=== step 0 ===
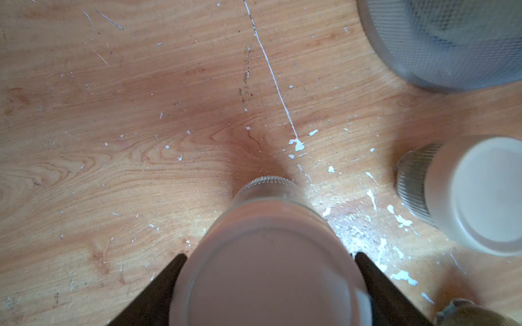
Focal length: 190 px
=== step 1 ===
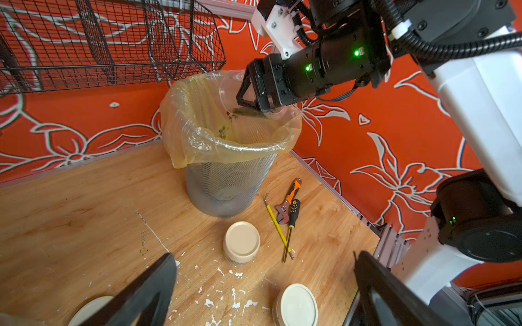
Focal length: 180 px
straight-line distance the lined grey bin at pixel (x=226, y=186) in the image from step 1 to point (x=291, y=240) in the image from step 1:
25.9 centimeters
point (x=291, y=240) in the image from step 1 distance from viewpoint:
53.6 centimeters
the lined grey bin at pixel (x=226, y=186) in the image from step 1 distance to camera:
42.7 centimeters
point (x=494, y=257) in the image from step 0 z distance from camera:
21.6 centimeters
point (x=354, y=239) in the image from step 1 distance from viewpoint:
60.9 centimeters
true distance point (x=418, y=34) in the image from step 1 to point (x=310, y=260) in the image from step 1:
51.0 centimeters
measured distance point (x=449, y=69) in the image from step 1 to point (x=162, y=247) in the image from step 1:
56.2 centimeters
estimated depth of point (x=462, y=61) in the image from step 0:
18.6 centimeters
